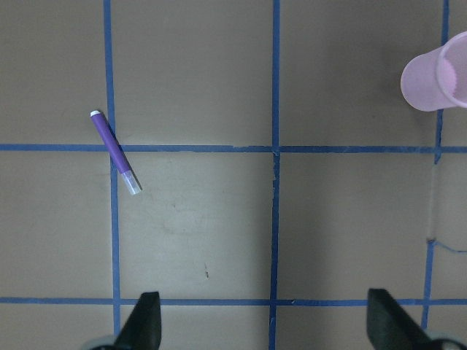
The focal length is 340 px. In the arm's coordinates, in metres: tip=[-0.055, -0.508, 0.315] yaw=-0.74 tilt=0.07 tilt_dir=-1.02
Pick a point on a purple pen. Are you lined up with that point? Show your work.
Purple pen: at (98, 118)
Spot straight below the gripper: (230, 184)
Error right in the image ≈ -0.189 m
Error up in the image ≈ 0.101 m
Image right, in the arm's axes = (cos(yaw), sin(yaw)) = (cos(-0.74), sin(-0.74)) = (0.738, -0.674)
Image up, in the arm's axes = (-sin(yaw), cos(yaw)) = (0.674, 0.738)
Move = error right × image right + error up × image up = -0.189 × (0.738, -0.674) + 0.101 × (0.674, 0.738) = (-0.071, 0.202) m
Target = tip + move = (-0.055, -0.508) + (-0.071, 0.202) = (-0.126, -0.306) m
Distance to move = √((-0.071)² + 0.202²) = 0.214 m
Lined up (within 0.02 m)? 0.214 ≥ 0.02, so no
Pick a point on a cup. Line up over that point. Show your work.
Cup: at (433, 79)
Spot straight below the gripper: (230, 184)
Error right in the image ≈ 0.248 m
Error up in the image ≈ 0.137 m
Image right, in the arm's axes = (cos(yaw), sin(yaw)) = (cos(-0.74), sin(-0.74)) = (0.738, -0.674)
Image up, in the arm's axes = (-sin(yaw), cos(yaw)) = (0.674, 0.738)
Move = error right × image right + error up × image up = 0.248 × (0.738, -0.674) + 0.137 × (0.674, 0.738) = (0.275, -0.066) m
Target = tip + move = (-0.055, -0.508) + (0.275, -0.066) = (0.220, -0.574) m
Distance to move = √(0.275² + (-0.066)²) = 0.283 m
Lined up already (within 0.02 m)? 0.283 ≥ 0.02, so no
